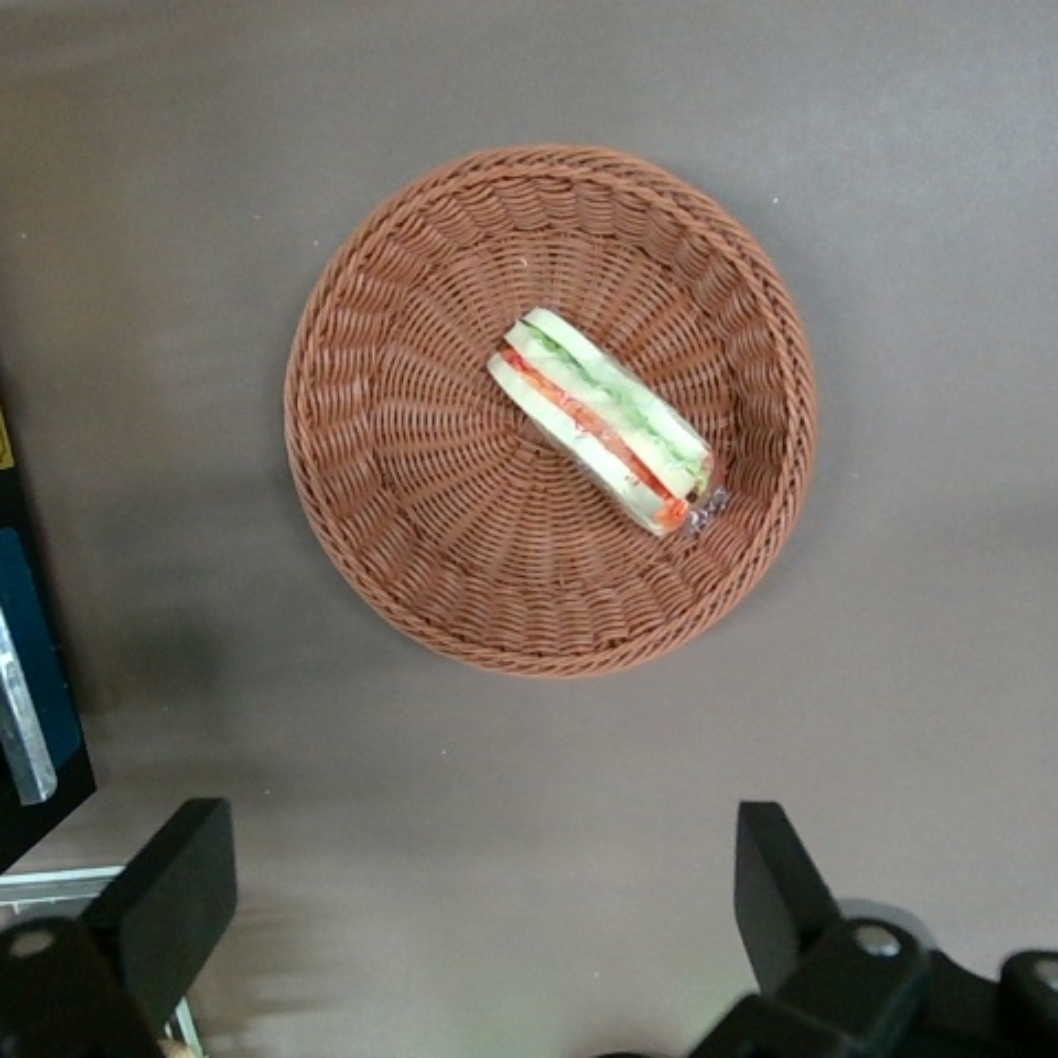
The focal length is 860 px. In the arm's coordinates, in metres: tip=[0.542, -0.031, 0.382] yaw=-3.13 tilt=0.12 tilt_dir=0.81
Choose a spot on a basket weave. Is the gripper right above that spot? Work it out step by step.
Basket weave: pixel (448, 512)
Spot straight below the gripper: (582, 476)
Offset right in the picture ≈ -0.083 m
Offset up in the picture ≈ -0.024 m
Picture right, in the arm's axes = (cos(yaw), sin(yaw)) = (cos(-3.13), sin(-3.13)) = (-1.000, -0.012)
Picture up, in the arm's axes = (-sin(yaw), cos(yaw)) = (0.012, -1.000)
Move = offset right · picture right + offset up · picture up = -0.083 · (-1.000, -0.012) + (-0.024) · (0.012, -1.000) = (0.083, 0.025) m
Target = tip + move = (0.542, -0.031) + (0.083, 0.025) = (0.625, -0.006) m
Distance to move = √(0.083² + 0.025²) = 0.087 m
Lined up (within 0.02 m)? 0.087 ≥ 0.02, so no
